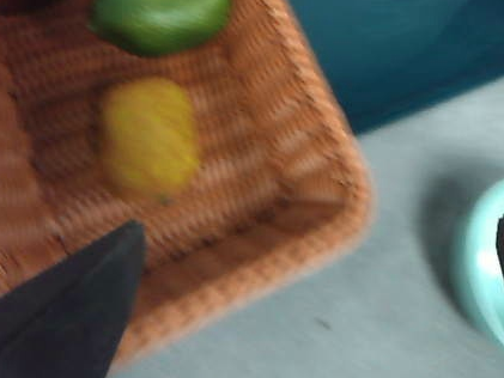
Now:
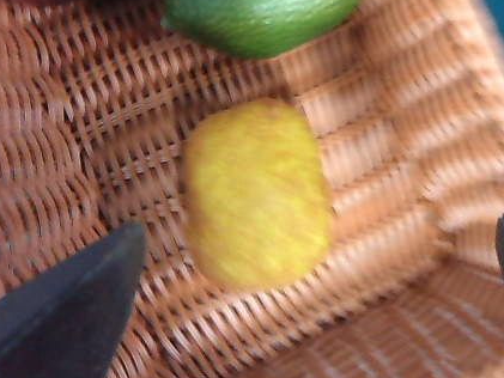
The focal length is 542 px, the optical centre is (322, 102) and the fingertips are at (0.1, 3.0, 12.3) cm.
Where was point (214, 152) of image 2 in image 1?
[121, 102]
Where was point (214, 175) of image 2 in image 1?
[121, 116]
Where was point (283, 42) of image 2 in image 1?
[173, 44]
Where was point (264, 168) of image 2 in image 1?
[156, 112]
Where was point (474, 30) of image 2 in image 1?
[296, 40]
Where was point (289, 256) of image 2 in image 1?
[170, 168]
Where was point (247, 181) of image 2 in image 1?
[143, 119]
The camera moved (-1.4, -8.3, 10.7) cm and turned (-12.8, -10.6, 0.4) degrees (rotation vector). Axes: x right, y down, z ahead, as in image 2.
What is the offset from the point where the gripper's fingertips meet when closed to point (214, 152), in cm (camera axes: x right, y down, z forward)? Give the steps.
Match in image 1: (121, 102)
Lens distortion: small
Without the rotation = (121, 102) rotated by (12.8, 10.6, -0.4) degrees = (225, -17)
Shift in y = -17 − 152 = -169 px
Pixels from centre = -17 − 102 = -119 px
Depth = (focal length × move down − pixels from centre × move ahead) ÷ shift = (542 × (-8.3) − (-119) × 10.7) ÷ (-169) = (-4498.6 − (-1273.3)) ÷ (-169) = -3225.3 ÷ (-169) = 19.1 cm
Right of the camera = (x − centre x) × depth ÷ focal length = (214 − 322) × 19.1 ÷ 542 = -3.8 cm
Down from the camera = (y − centre y) × depth ÷ focal length = (152 − 102) × 19.1 ÷ 542 = 1.8 cm
Offset = (right, down, depth) − fingertips = (-3.8, 1.8, 19.1) − (0.1, 3.0, 12.3) = (-3.9, -1.2, 6.8) cm
Is that point where the fingertips would close? no
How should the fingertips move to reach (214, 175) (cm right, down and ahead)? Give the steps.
Match in image 1: (121, 116)
Lens distortion: small
Without the rotation = (121, 116) rotated by (12.8, 10.6, -0.4) degrees = (226, -3)
Shift in y = -3 − 175 = -178 px
Pixels from centre = -3 − 102 = -105 px
Depth = (focal length × move down − pixels from centre × move ahead) ÷ shift = (542 × (-8.3) − (-105) × 10.7) ÷ (-178) = (-4498.6 − (-1123.5)) ÷ (-178) = -3375.1 ÷ (-178) = 19.0 cm
Right of the camera = (x − centre x) × depth ÷ focal length = (214 − 322) × 19.0 ÷ 542 = -3.8 cm
Down from the camera = (y − centre y) × depth ÷ focal length = (175 − 102) × 19.0 ÷ 542 = 2.6 cm
Offset = (right, down, depth) − fingertips = (-3.8, 2.6, 19.0) − (0.1, 3.0, 12.3) = (-3.9, -0.4, 6.7) cm
Is that point where the fingertips would close? no
